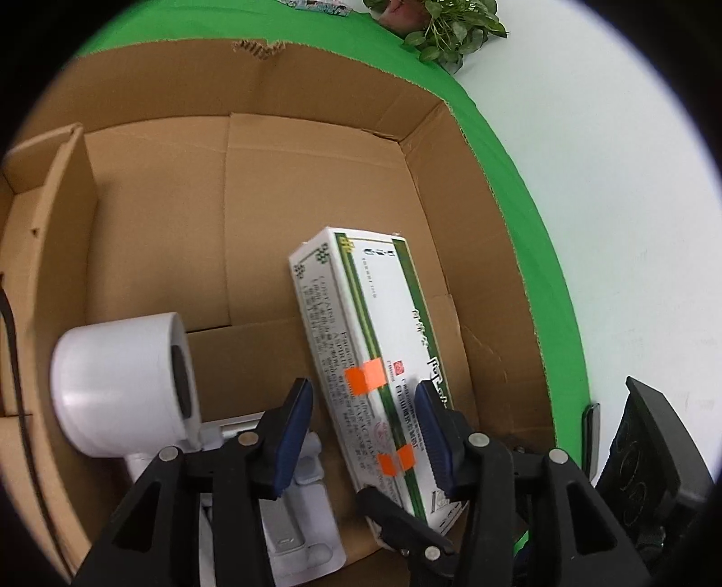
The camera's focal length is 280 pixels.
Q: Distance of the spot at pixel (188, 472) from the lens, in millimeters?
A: The spot at pixel (188, 472) sits about 57 millimeters away.
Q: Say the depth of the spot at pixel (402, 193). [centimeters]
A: Roughly 22.1 centimeters.
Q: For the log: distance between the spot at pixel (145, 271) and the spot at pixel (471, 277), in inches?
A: That's roughly 8.9 inches.
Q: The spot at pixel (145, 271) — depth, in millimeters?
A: I'd say 111 millimeters.
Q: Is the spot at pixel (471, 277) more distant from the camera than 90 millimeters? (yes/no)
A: Yes.
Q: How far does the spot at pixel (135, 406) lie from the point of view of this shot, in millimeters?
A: Depth: 61 millimeters.
